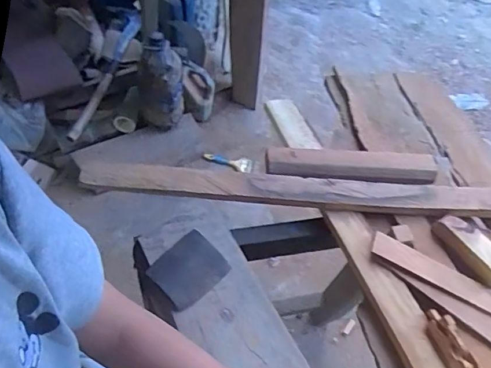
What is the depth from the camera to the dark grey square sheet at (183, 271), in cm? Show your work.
Opposite edges: (162, 292), (215, 247)
Physical span across the line of sight ≈ 10.0 cm
Span in the image = √((215 − 162)² + (292 − 247)²) = 70 px
Focal length ≈ 440 px
Distance from the camera = focal length × physical span ÷ span in the image = 440 × 10.0 ÷ 70 = 62.9 cm
